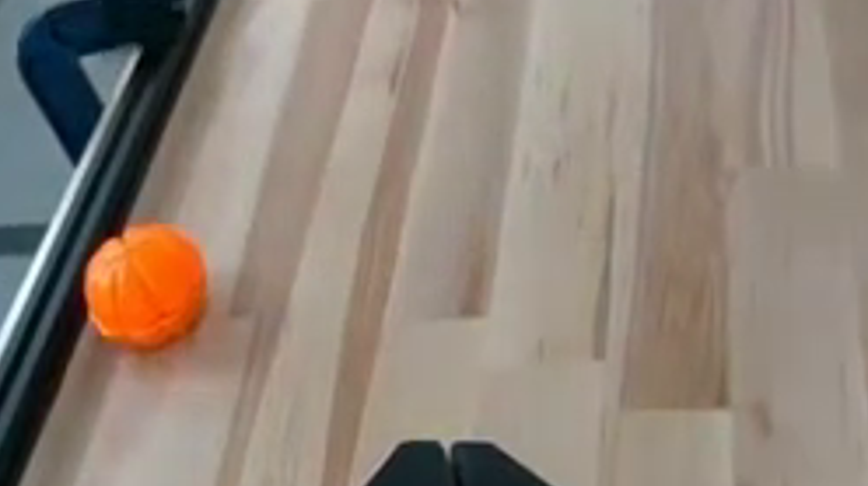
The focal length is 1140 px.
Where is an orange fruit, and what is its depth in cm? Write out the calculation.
Pixel: (148, 263)
Opposite edges: (145, 225), (145, 347)
Apparent size = 347 − 225 = 122 px
Real size ≈ 5.1 cm
Depth = focal length × real size / apparent size = 1140 × 5.1 / 122 = 47.7 cm
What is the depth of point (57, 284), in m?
0.510
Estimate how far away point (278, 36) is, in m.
0.613
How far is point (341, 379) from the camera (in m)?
0.449
